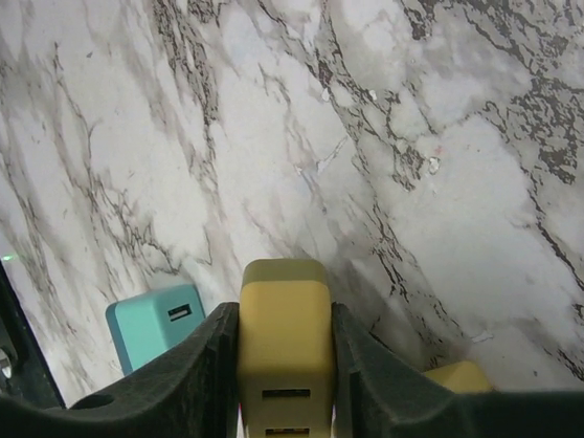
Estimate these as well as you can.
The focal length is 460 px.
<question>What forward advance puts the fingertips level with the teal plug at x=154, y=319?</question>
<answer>1.0 in.</answer>
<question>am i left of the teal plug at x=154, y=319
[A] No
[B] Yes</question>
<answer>A</answer>
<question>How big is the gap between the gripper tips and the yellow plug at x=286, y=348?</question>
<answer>1.1 in.</answer>
